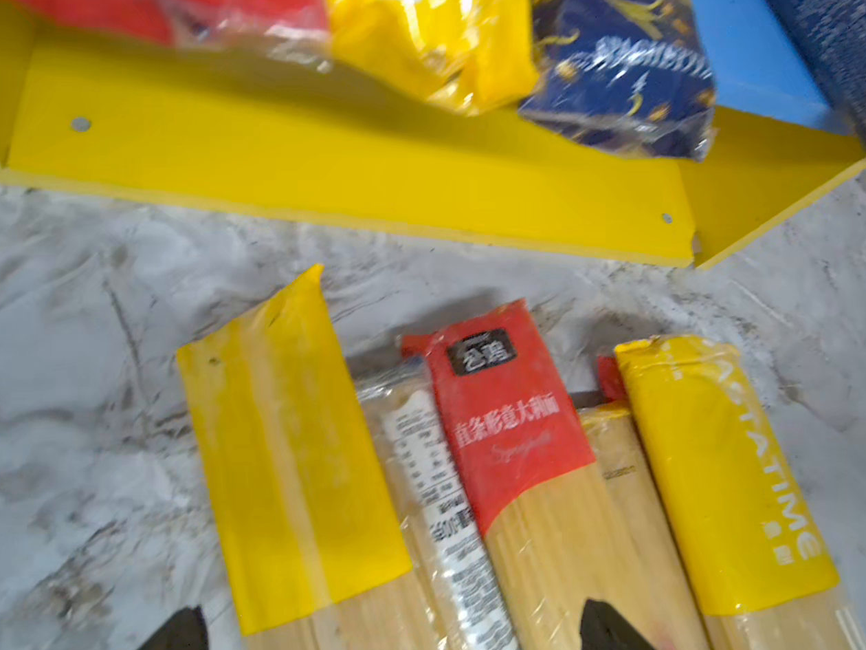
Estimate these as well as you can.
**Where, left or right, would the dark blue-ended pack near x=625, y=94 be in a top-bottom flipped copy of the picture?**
right

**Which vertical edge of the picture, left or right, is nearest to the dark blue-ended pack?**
right

